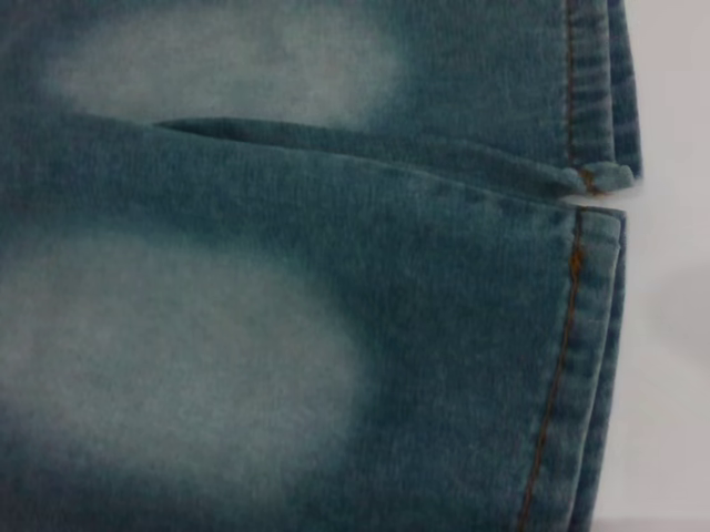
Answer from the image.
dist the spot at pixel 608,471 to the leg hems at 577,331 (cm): 4.8
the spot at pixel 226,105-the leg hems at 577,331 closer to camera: leg hems at 577,331
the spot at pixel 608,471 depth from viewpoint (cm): 22.7
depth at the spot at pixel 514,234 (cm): 25.3
